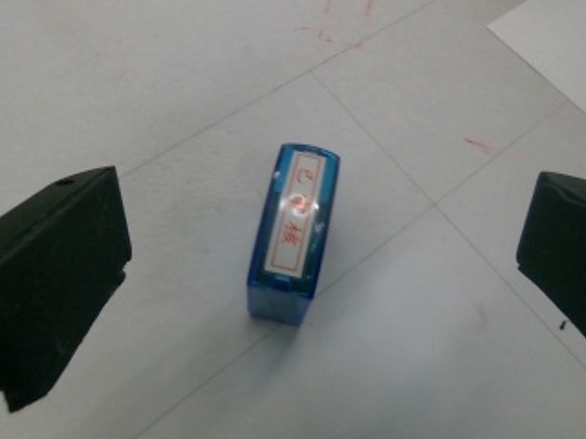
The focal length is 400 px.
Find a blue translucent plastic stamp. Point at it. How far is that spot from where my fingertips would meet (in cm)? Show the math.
Where the fingertips would meet: at (314, 202), depth: about 10.8 cm
Blue translucent plastic stamp: at (292, 233), depth: about 10.8 cm
Ahead = object depth - fingertip depth = 10.8 - 10.8 = 0.0 cm
Right of the fingertips: about -0.6 cm
Down from the fingertips: about 0.8 cm
Straight-line distance = sqrt(ahead^2 + right^2 + down^2) = sqrt(0.0^2 + (-0.6)^2 + 0.8^2) = 1.0 cm
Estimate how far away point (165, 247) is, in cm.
16.2
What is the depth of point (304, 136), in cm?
18.6
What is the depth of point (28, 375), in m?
0.062
